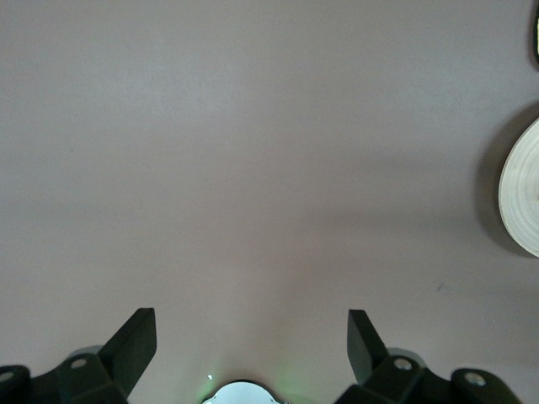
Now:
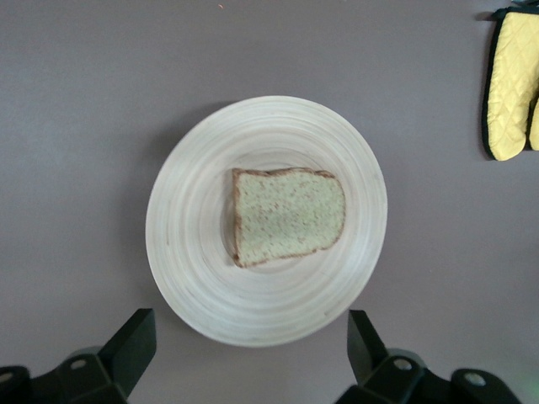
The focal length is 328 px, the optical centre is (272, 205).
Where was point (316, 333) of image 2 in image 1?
[329, 207]
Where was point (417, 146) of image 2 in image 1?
[443, 52]
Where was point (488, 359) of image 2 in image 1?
[526, 294]
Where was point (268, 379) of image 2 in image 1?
[285, 232]
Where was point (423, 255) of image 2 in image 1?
[444, 161]
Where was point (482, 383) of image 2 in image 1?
on the gripper
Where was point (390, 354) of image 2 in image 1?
on the gripper
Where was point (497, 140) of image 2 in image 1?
out of view
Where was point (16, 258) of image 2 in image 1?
[139, 106]
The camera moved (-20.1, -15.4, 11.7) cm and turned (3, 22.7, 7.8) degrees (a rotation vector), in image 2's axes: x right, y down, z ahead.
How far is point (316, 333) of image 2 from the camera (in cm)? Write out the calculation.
Same point in image 1: (329, 207)
Lens distortion: small
Corrected for the turn = (329, 207) rotated by (-3, -22.7, -7.8) degrees = (199, 226)
Parallax in x = 199 - 316 = -117 px
Pixels from centre = 199 - 272 = -73 px
Depth = (focal length * move right - pixels from centre * move ahead) / parallax = (328 * (-20.1) - (-73) * 11.7) / (-117) = (-6592.8 - (-854.1)) / (-117) = -5738.7 / (-117) = 49.0 cm
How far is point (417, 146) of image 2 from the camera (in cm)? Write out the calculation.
Same point in image 1: (443, 52)
Lens distortion: small
Corrected for the turn = (443, 52) rotated by (-3, -22.7, -7.8) degrees = (280, 76)
Parallax in x = 280 - 417 = -137 px
Pixels from centre = 280 - 272 = 8 px
Depth = (focal length * move right - pixels from centre * move ahead) / parallax = (328 * (-20.1) - 8 * 11.7) / (-137) = (-6592.8 - 93.6) / (-137) = -6686.4 / (-137) = 48.8 cm
